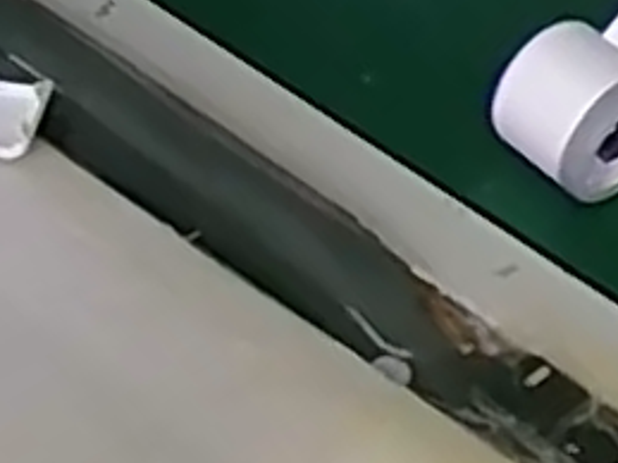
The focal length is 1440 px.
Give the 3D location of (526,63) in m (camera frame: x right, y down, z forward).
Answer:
(0.087, -0.067, 0.575)

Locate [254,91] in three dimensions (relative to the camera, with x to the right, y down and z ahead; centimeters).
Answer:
(-2.4, -6.1, 62.8)

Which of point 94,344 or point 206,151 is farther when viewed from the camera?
point 206,151

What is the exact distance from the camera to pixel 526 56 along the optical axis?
1.893 ft

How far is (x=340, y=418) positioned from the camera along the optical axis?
50.1 centimetres

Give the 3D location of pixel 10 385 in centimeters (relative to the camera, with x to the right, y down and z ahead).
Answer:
(-11.0, 5.7, 53.2)

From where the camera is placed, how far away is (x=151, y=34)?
654 mm

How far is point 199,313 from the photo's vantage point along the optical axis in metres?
0.540

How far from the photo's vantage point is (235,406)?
1.665ft

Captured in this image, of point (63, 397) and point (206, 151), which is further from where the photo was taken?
point (206, 151)

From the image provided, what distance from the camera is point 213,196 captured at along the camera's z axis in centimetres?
58.0

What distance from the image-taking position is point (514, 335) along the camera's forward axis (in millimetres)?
540

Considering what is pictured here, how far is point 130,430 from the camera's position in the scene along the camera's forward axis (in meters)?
0.510

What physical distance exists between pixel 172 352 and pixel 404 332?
8.7cm

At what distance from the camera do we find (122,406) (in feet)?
1.697

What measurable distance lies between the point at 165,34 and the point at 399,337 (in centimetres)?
20.0

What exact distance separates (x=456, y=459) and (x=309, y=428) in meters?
0.052

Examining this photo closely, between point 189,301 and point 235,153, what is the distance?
0.079 m

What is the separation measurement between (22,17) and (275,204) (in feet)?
0.521

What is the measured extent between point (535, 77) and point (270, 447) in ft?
0.608
